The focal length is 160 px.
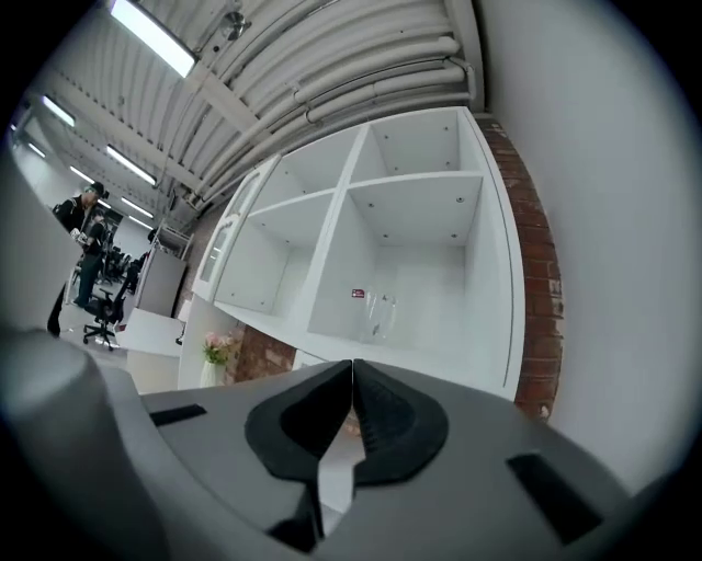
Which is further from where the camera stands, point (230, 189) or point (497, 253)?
point (230, 189)

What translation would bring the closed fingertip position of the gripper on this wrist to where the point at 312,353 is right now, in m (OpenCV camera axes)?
(-0.054, 0.061, 0.131)

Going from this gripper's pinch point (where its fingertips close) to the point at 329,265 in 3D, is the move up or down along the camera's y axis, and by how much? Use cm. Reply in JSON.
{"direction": "up", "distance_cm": 7.7}

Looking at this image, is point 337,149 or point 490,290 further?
point 337,149

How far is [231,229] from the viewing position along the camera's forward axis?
509mm

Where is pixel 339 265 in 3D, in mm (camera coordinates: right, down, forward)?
(-25, -26, 321)

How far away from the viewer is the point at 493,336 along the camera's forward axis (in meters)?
0.163

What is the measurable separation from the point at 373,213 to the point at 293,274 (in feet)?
1.424

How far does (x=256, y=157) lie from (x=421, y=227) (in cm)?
176.0

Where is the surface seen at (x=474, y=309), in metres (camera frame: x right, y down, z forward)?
(0.234, 0.059, 0.274)

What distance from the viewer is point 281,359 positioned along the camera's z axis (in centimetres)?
64.1

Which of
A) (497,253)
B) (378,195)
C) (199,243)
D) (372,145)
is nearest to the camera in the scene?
(497,253)

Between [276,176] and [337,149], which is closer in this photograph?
[337,149]

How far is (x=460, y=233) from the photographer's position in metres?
0.367

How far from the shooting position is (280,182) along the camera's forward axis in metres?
0.628

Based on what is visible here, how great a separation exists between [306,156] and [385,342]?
74.5 centimetres

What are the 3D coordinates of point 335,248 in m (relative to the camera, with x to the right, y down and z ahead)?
(-0.032, -0.057, 0.306)

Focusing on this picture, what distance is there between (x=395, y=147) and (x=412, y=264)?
40.4 centimetres

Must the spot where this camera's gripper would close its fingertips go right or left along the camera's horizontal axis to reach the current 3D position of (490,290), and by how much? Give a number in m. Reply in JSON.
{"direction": "right", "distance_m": 0.203}

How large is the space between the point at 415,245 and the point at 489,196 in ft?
0.919

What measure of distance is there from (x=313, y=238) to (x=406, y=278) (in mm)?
356

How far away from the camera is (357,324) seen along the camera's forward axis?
40.3cm

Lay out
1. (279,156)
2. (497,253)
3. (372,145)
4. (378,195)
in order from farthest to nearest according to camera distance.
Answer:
(279,156), (372,145), (378,195), (497,253)

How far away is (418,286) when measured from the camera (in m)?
0.437

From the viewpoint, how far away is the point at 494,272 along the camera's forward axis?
18.6 centimetres

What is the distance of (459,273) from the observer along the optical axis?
1.309 ft

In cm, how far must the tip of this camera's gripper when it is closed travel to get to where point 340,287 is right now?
22.7
